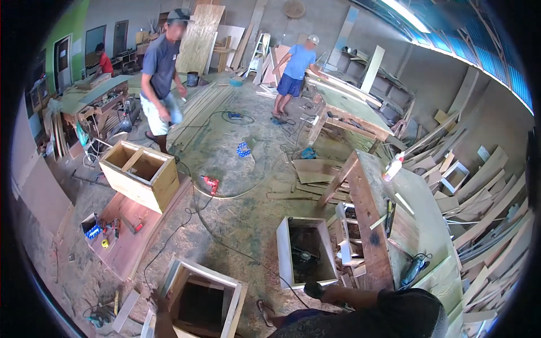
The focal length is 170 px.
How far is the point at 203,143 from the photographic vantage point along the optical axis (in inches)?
81.31

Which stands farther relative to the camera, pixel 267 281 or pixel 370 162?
pixel 370 162

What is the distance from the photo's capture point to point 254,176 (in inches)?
76.14

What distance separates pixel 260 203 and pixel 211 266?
0.79 meters

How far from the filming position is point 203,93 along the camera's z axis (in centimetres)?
339.9

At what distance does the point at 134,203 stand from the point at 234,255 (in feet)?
3.42

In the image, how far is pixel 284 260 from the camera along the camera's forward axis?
118.3cm

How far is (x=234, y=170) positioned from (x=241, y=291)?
58.13 inches

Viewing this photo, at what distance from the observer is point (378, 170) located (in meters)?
1.26

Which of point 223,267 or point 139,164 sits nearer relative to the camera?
point 223,267

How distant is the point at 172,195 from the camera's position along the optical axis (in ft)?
4.31

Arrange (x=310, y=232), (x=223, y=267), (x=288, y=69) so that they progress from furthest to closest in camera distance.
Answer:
(x=288, y=69) → (x=310, y=232) → (x=223, y=267)

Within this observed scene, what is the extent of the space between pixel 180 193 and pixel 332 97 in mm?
2207

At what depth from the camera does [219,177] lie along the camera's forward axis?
179.7 centimetres

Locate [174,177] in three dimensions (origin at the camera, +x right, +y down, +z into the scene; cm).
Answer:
(-87.2, 5.3, 128.8)

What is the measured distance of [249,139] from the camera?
2399mm

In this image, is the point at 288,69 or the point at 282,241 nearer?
the point at 282,241

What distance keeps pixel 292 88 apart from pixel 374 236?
2647mm

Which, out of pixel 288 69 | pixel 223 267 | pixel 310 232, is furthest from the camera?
pixel 288 69

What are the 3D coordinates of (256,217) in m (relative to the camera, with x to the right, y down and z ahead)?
(-0.189, 0.443, 1.586)

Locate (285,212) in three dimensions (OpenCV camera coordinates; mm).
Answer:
(89, 425, 1719)

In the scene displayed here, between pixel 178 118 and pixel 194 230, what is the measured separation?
109.5 centimetres

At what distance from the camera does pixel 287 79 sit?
2.69 m
